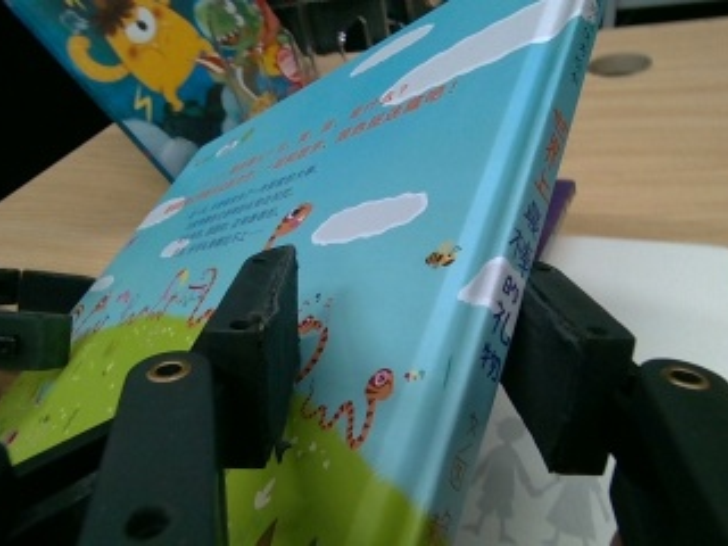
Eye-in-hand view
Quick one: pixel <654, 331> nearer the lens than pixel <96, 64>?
Yes

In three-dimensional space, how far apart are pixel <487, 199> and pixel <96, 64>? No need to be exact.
0.35 m

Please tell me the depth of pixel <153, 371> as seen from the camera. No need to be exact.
0.07 m

